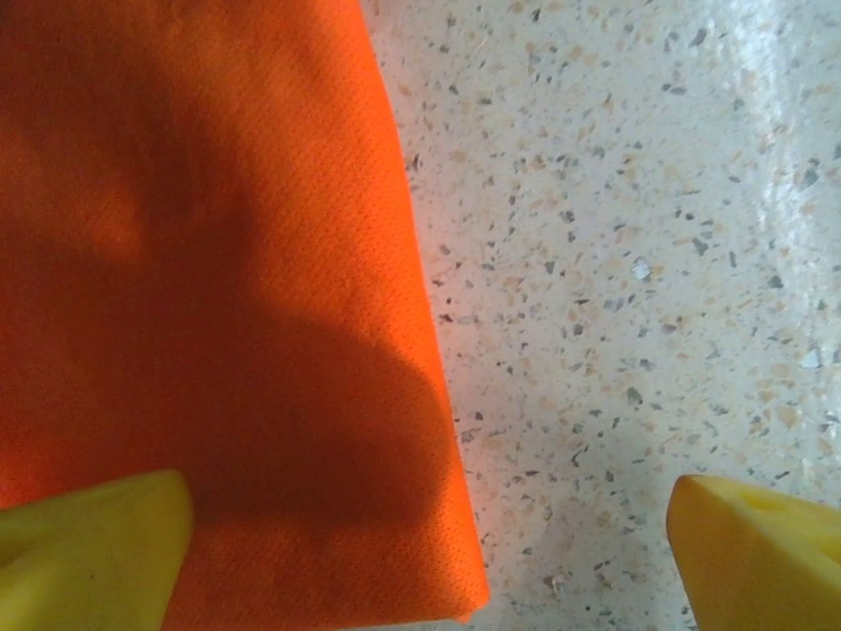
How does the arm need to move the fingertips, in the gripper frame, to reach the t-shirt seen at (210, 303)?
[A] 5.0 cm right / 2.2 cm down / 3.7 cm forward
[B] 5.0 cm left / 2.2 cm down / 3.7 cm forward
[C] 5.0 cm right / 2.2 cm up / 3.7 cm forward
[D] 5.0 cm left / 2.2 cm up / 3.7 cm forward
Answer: [D]
